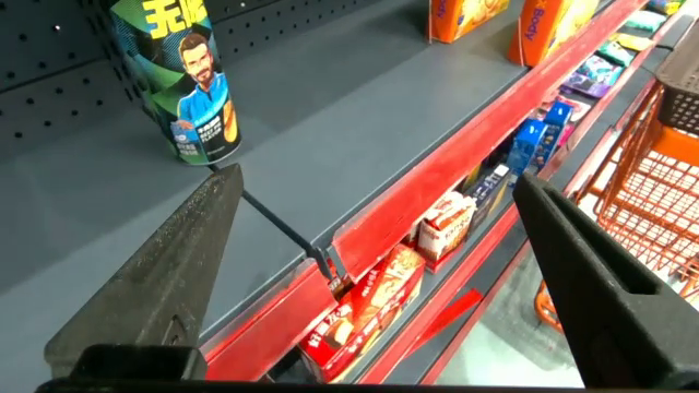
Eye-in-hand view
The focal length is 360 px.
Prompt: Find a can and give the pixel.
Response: <181, 75>

